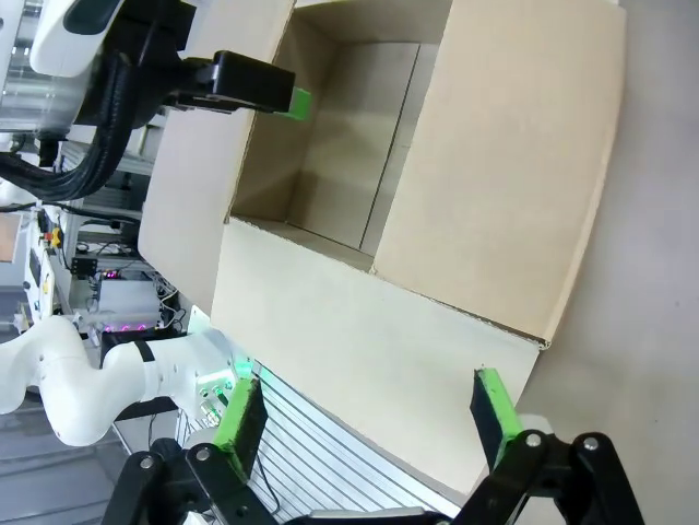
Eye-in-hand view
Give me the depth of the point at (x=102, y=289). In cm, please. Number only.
181
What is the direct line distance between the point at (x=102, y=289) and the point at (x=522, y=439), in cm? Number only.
219
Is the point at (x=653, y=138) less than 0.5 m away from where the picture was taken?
yep
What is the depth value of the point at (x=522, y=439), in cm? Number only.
9
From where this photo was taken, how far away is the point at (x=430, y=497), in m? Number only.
0.51
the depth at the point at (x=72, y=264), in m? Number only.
1.55
